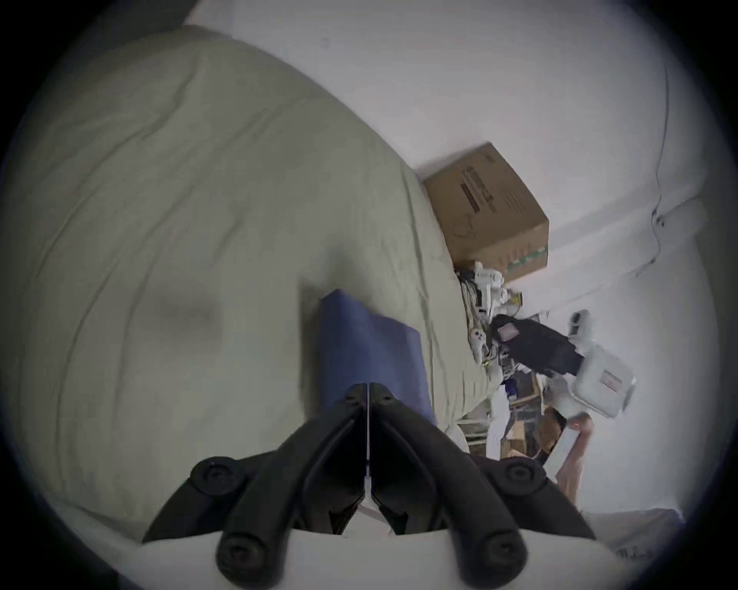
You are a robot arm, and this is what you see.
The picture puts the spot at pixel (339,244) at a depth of 0.331 metres.
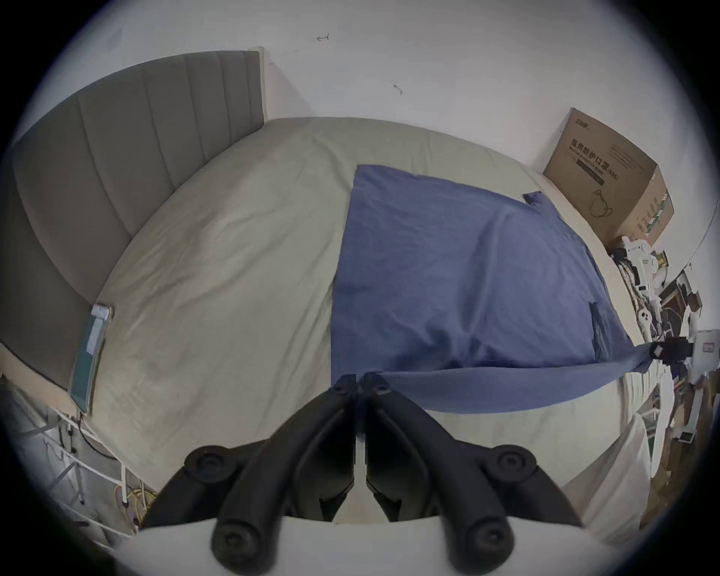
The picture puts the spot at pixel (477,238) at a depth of 0.304 metres.
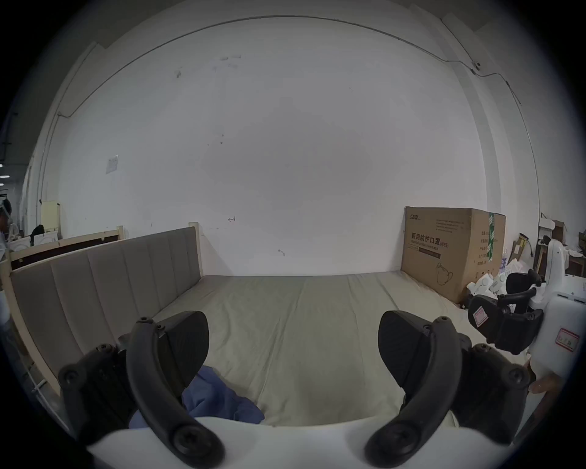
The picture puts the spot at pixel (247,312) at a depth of 0.696 metres.
